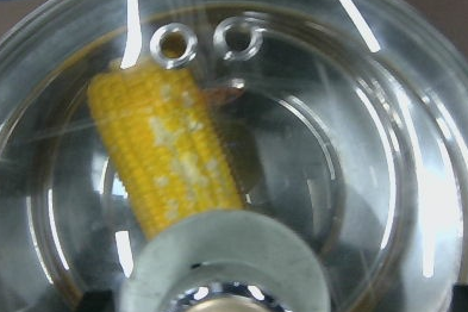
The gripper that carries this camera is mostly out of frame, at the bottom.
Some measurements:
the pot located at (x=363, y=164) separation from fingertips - 0.14m
